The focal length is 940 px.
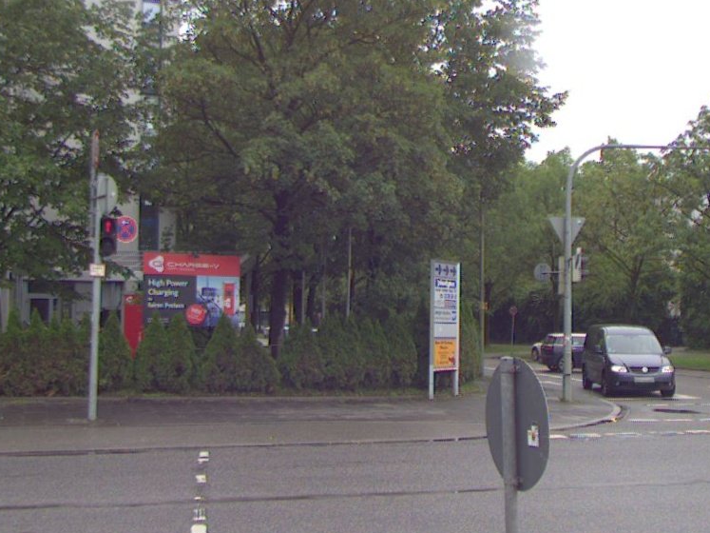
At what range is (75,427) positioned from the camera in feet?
43.3

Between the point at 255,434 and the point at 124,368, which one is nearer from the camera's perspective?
the point at 255,434

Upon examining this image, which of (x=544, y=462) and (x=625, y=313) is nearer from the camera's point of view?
(x=544, y=462)

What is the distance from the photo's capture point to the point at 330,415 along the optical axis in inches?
613

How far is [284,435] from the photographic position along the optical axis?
13.4m

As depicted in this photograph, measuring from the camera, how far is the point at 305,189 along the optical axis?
65.7 ft

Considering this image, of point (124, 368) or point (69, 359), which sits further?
point (124, 368)

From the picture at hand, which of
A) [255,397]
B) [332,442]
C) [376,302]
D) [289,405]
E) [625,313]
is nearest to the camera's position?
[332,442]

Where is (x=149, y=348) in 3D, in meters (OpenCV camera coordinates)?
(-3.88, 1.51, 17.61)

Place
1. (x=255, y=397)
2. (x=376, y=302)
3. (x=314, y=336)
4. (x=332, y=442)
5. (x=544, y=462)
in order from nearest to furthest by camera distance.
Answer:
(x=544, y=462), (x=332, y=442), (x=255, y=397), (x=314, y=336), (x=376, y=302)

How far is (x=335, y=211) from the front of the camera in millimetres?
19421

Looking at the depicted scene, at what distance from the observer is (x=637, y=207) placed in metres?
41.0

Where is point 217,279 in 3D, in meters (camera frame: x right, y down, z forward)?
(-2.83, 0.27, 19.25)

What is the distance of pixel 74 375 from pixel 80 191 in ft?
10.8

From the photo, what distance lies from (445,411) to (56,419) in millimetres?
6567

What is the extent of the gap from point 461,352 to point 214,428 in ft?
29.6

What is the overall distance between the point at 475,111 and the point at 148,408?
1283 centimetres

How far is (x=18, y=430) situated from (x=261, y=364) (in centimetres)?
601

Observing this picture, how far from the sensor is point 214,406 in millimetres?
16104

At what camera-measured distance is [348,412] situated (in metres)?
15.6

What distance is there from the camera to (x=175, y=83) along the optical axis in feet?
53.1

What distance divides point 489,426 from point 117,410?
38.1ft

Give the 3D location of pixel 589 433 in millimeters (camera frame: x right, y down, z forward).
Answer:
(3518, 2411, 13998)
